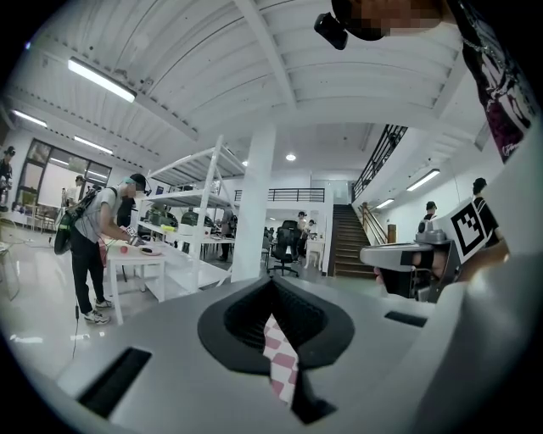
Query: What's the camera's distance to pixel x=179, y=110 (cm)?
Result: 150.1
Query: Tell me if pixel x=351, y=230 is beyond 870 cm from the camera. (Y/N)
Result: N
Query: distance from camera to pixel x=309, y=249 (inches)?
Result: 133.7
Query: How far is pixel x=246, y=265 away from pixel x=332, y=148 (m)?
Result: 6.350
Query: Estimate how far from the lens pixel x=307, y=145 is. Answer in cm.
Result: 508.8
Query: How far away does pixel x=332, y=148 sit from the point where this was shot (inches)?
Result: 208.8
